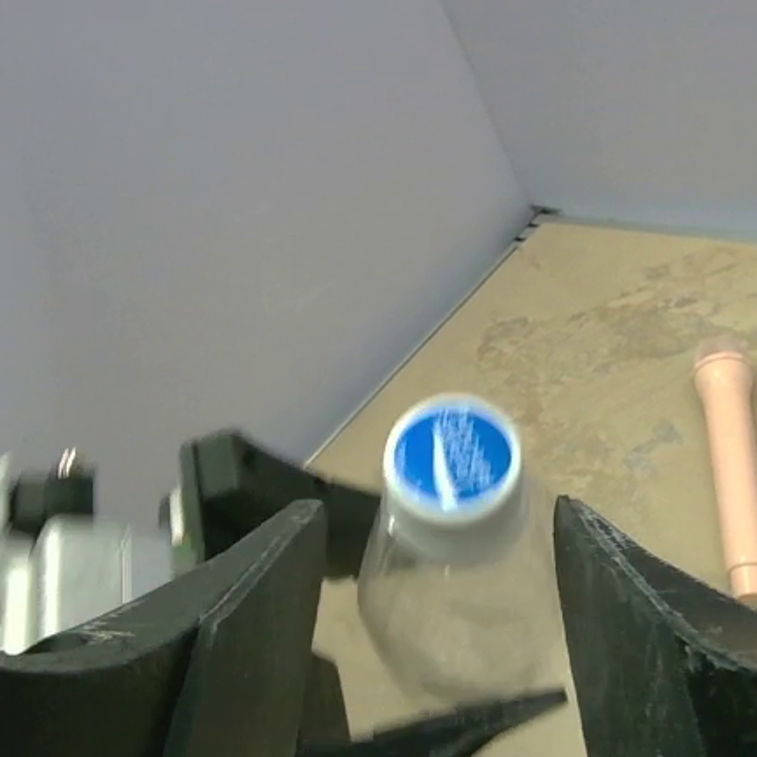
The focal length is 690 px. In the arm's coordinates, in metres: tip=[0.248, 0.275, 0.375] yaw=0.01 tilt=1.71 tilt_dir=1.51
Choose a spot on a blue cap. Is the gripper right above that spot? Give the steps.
Blue cap: at (452, 456)
Spot straight below the gripper: (436, 513)
Offset right in the image: about 0.009 m
Offset up in the image: about 0.003 m
Image right, in the arm's axes = (cos(yaw), sin(yaw)) = (cos(0.01), sin(0.01)) = (1.000, 0.010)
Image up, in the arm's axes = (-sin(yaw), cos(yaw)) = (-0.010, 1.000)
Move = offset right * image right + offset up * image up = 0.009 * (1.000, 0.010) + 0.003 * (-0.010, 1.000) = (0.009, 0.003) m
New position = tip + move = (0.248, 0.275) + (0.009, 0.003) = (0.257, 0.278) m
Distance to move = sqrt(0.009^2 + 0.003^2) = 0.009 m
Lined up (within 0.02 m)? 0.009 < 0.02, so yes
